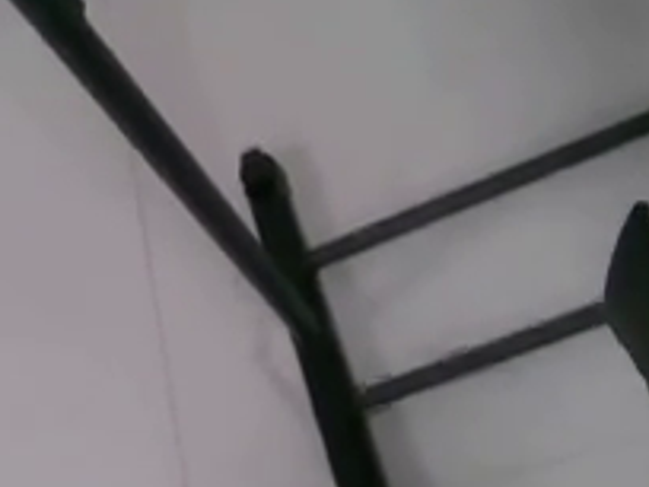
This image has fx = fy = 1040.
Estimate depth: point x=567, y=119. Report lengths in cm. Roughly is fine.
Roughly 94 centimetres.
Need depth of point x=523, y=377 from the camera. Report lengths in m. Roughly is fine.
Roughly 0.86 metres.
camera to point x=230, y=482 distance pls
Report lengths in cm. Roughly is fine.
Roughly 88 centimetres.
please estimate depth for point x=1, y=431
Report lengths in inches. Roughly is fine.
Roughly 38 inches.
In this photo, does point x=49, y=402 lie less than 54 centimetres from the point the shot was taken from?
No.
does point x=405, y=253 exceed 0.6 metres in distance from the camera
Yes.
